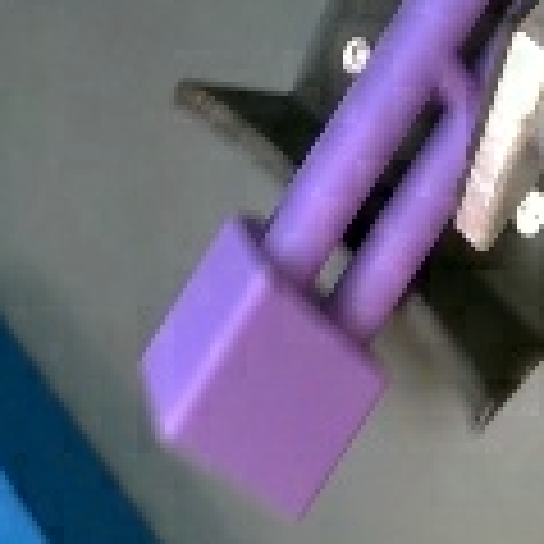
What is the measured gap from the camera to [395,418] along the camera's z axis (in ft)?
0.915

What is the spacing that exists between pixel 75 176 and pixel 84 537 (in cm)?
13.1

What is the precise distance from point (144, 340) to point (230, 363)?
0.174m

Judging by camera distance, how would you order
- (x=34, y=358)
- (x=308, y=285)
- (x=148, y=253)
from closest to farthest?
(x=308, y=285)
(x=148, y=253)
(x=34, y=358)

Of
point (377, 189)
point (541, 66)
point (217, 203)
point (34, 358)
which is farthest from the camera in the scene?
point (34, 358)

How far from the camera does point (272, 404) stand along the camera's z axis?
0.189m

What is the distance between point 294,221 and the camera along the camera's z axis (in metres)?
0.183

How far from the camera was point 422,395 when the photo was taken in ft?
0.892

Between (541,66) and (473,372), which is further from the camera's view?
(473,372)

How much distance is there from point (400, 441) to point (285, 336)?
4.40 inches

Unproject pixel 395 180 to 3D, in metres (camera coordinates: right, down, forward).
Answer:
(0.045, -0.025, 0.261)

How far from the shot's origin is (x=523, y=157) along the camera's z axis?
129 millimetres

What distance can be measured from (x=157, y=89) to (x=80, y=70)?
53mm

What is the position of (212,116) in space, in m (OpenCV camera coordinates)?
(-0.019, -0.038, 0.230)

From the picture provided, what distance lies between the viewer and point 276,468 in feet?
0.648

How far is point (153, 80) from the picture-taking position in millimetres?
330

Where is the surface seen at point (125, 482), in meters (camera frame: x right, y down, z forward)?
(-0.071, 0.076, 0.360)

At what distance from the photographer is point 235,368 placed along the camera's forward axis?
180 mm

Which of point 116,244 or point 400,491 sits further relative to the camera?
point 116,244

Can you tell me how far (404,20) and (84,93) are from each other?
21.9 cm

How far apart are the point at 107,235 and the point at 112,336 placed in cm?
3.7

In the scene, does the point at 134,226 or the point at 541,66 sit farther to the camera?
the point at 134,226

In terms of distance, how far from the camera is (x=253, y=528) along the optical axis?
319 millimetres
